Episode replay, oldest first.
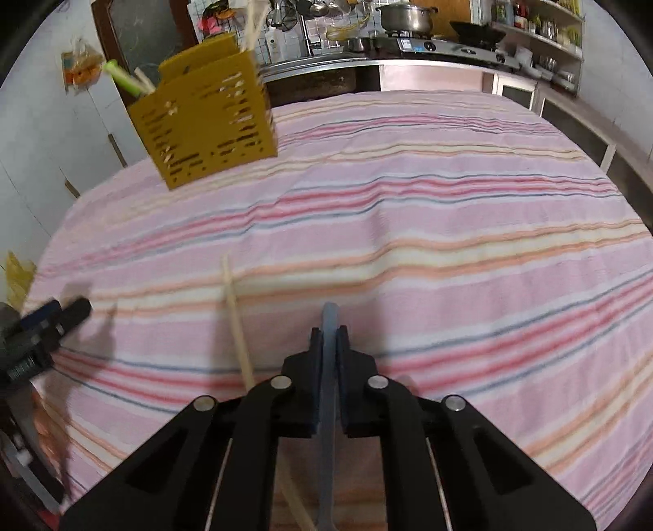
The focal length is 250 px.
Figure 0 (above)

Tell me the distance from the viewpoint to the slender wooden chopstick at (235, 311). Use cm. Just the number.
14.9
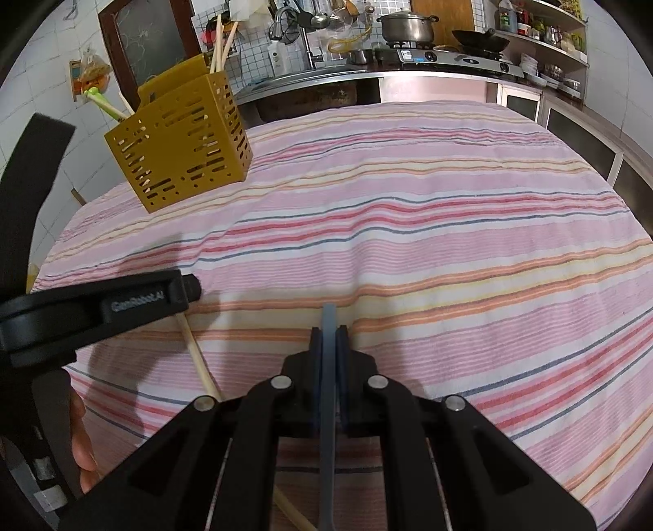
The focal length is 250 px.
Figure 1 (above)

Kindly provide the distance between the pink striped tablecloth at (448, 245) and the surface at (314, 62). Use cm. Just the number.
138.5
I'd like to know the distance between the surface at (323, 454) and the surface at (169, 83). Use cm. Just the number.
39.1
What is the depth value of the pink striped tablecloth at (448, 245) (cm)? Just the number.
14.7
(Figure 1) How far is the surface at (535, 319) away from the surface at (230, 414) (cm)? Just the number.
15.0
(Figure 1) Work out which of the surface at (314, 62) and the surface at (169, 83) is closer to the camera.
surface at (169, 83)
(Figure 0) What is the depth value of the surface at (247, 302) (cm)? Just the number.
15.2
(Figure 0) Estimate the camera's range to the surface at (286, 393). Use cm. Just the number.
6.8
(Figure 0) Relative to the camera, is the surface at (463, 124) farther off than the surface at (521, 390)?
Yes
